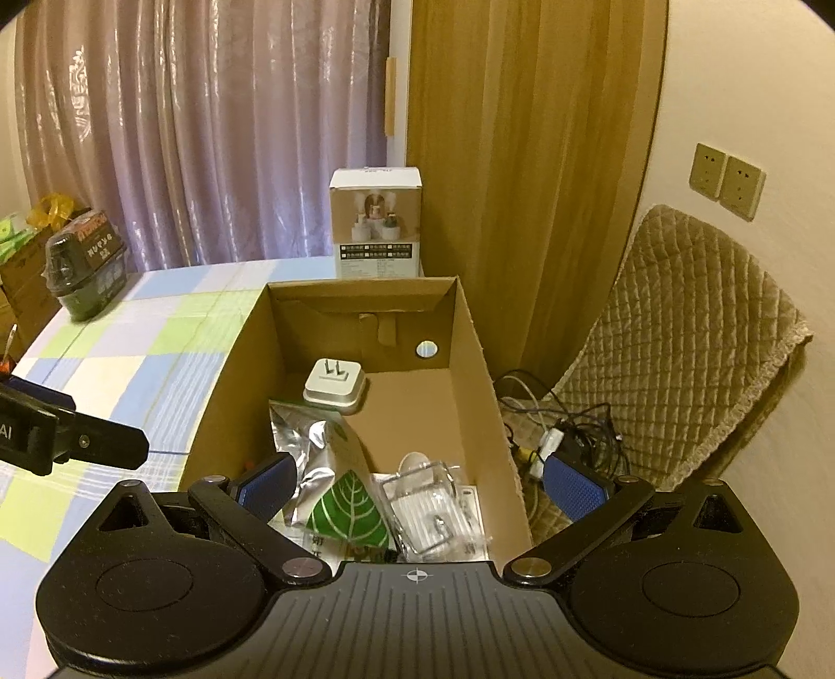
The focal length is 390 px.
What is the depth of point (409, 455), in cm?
36.1
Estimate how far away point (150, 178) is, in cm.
119.6
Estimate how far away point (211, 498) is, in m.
0.075
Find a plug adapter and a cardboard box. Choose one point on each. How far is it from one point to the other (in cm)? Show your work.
Plug adapter: pixel (337, 384), depth ~ 42.9 cm
Cardboard box: pixel (360, 308), depth ~ 42.6 cm
Difference across the image ~ 8.8 cm
Depth difference = 42.9 - 42.6 = 0.3 cm
Straight-line distance = sqrt(difference across the image**2 + depth difference**2) = sqrt(8.8**2 + 0.3**2) = 8.8 cm
